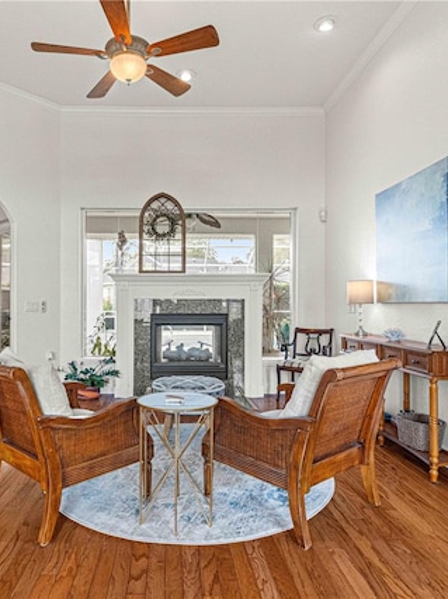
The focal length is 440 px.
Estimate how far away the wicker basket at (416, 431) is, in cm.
297.9
